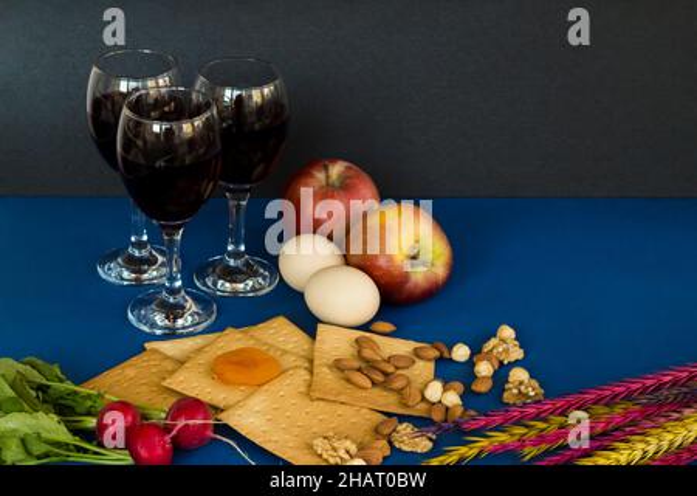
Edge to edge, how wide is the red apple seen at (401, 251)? 0.2 ft
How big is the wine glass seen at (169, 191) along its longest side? 0.5 ft
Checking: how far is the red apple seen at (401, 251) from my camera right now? 4.5 ft
